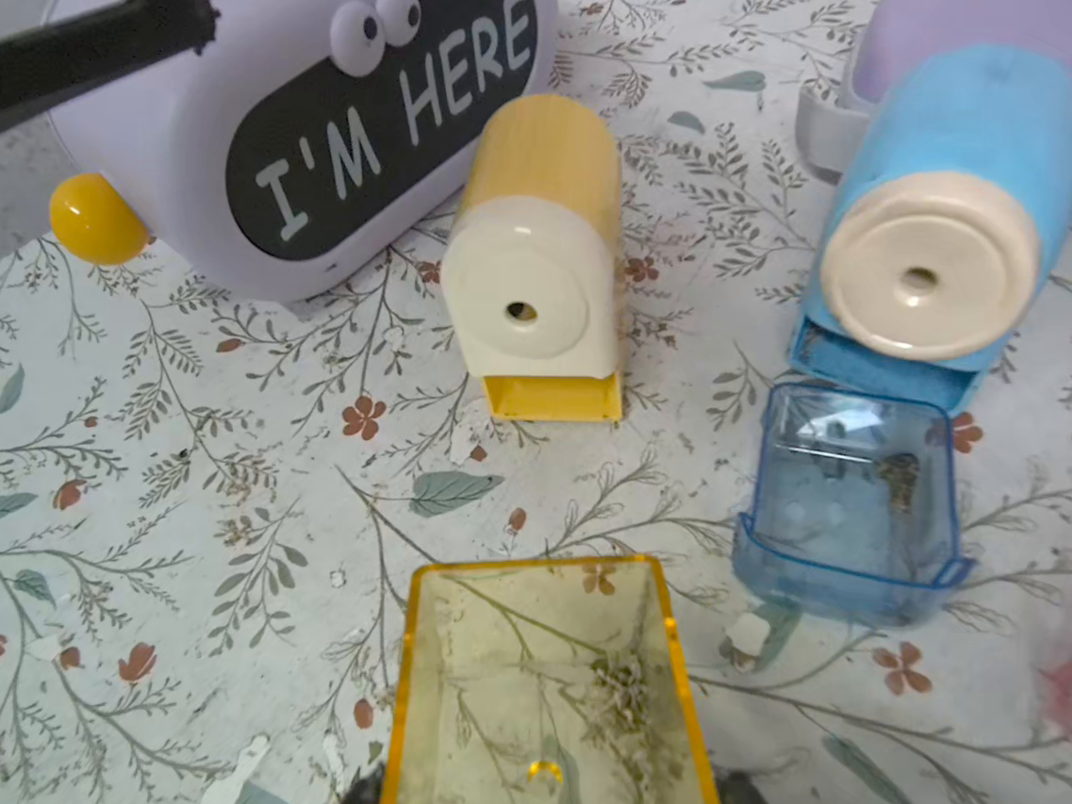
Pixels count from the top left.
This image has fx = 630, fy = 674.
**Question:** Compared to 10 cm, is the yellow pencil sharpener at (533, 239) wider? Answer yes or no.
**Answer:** no

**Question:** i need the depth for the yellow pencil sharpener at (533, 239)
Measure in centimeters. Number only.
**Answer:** 15.6

